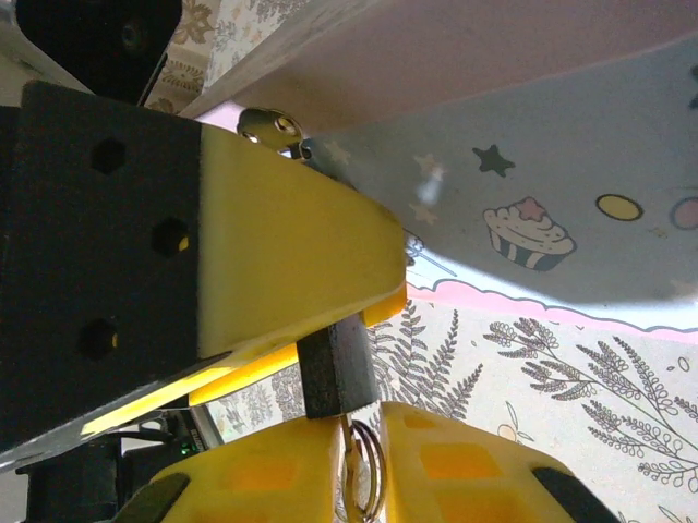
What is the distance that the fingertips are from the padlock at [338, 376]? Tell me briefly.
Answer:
The Euclidean distance from the gripper fingertips to the padlock at [338, 376] is 20 mm.
